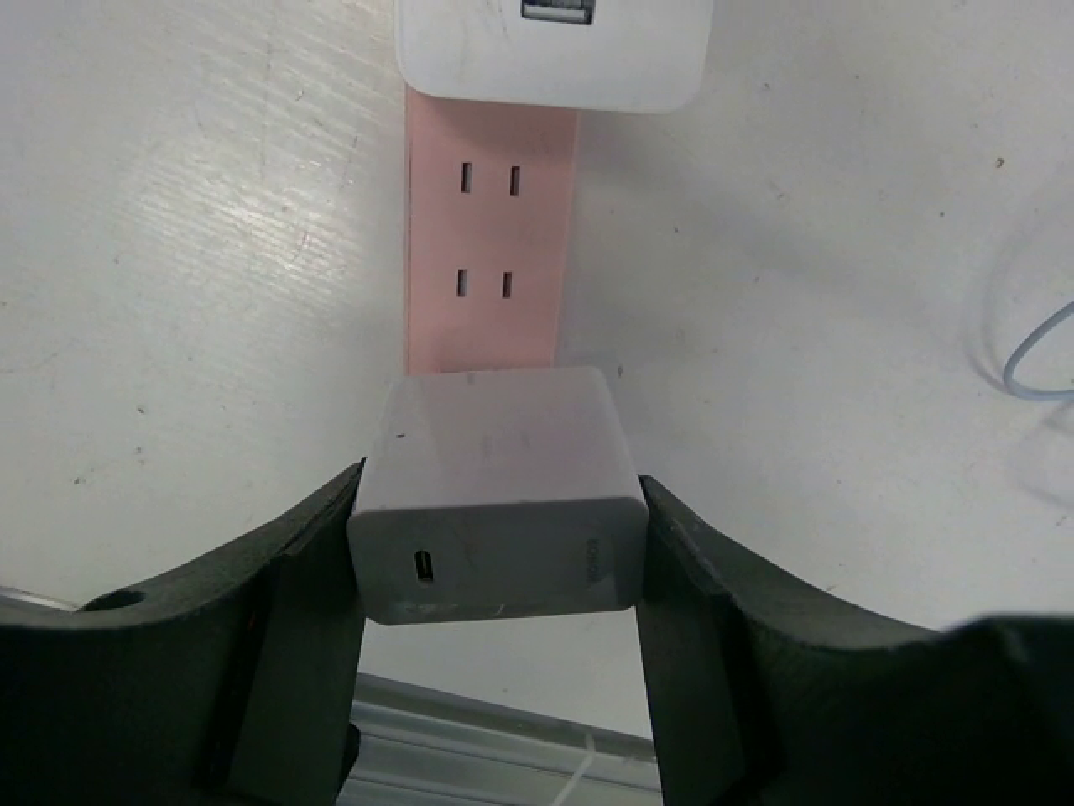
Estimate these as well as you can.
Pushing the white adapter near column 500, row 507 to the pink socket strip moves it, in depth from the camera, farther
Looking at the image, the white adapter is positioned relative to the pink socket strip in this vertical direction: down.
